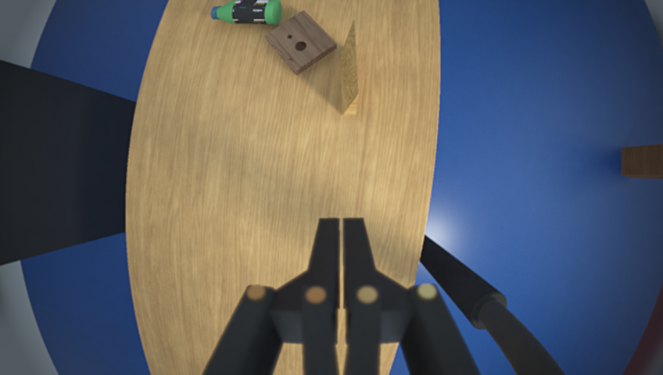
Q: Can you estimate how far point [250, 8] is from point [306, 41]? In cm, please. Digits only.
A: 13.0
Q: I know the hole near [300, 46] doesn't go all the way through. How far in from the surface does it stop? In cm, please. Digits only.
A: 1.7
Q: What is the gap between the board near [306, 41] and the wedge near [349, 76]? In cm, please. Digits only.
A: 1.4
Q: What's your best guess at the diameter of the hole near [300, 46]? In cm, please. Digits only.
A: 2.1
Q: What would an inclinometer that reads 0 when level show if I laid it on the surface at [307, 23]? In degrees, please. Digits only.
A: 0
